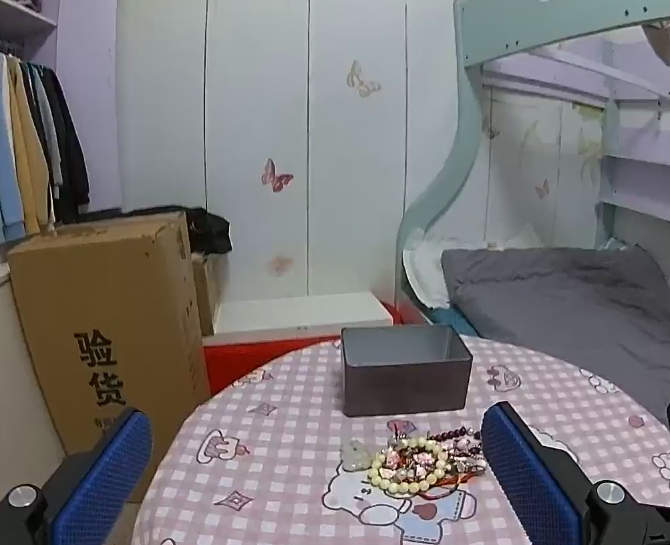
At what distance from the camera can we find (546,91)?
1612 mm

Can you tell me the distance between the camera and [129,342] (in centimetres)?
90.2

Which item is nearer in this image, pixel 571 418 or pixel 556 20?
pixel 571 418

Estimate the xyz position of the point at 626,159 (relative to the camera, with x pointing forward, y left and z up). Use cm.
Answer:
(163.5, -145.9, 58.0)

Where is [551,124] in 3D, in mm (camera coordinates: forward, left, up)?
(1673, -1022, 706)

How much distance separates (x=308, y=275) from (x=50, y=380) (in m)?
1.067

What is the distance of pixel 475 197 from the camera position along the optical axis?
5.634ft

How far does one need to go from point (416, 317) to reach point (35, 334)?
1284mm

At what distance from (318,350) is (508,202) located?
1.480 meters

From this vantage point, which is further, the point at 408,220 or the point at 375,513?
the point at 408,220

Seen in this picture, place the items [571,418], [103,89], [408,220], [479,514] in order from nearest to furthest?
[479,514] → [571,418] → [103,89] → [408,220]

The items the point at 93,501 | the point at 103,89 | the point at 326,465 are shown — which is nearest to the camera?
the point at 93,501

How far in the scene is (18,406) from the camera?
2.578ft

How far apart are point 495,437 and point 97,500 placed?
0.100m

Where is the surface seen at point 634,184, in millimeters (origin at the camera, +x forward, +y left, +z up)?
(1608, -1469, 446)

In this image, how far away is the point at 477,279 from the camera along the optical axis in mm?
1419

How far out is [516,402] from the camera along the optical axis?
1.472ft

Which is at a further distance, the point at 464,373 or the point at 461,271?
the point at 461,271

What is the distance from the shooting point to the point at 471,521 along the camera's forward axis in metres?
0.286

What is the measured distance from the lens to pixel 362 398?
432 millimetres

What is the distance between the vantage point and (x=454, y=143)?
162.2 centimetres

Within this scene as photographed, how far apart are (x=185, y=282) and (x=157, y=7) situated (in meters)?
1.123

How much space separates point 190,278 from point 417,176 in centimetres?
100.5
